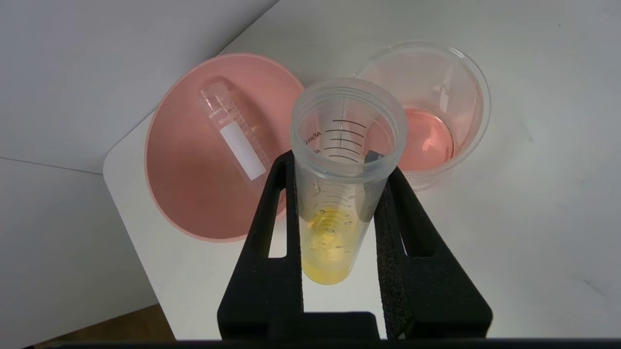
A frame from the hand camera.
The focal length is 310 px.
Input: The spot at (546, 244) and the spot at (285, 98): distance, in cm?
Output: 23.2 cm
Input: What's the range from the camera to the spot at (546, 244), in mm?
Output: 234 mm
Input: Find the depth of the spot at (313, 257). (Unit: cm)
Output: 13.2 cm
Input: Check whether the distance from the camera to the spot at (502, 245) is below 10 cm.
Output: no
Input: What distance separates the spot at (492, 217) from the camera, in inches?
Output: 9.7 in
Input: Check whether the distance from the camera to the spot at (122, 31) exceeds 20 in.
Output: no
